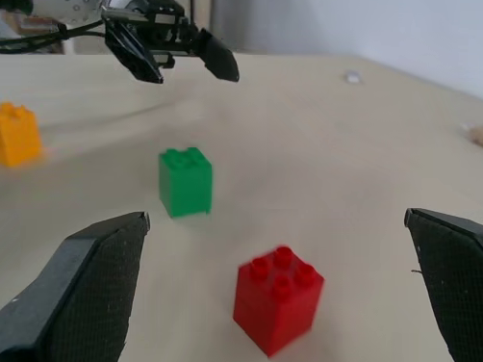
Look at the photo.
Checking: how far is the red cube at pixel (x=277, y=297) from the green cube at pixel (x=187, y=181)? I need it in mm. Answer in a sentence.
The distance separating the red cube at pixel (x=277, y=297) and the green cube at pixel (x=187, y=181) is roughly 125 millimeters.
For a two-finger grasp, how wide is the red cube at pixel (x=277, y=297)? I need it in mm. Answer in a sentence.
In reality, the red cube at pixel (x=277, y=297) is 49 millimeters wide.
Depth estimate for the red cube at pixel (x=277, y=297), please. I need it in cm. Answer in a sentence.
In camera coordinates, the red cube at pixel (x=277, y=297) has a depth of 17.3 centimeters.
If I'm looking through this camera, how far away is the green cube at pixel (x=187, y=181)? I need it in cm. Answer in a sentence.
The depth of the green cube at pixel (x=187, y=181) is 26.8 centimeters.
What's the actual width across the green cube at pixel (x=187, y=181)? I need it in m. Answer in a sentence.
The estimated width of the green cube at pixel (x=187, y=181) is 0.041 meters.
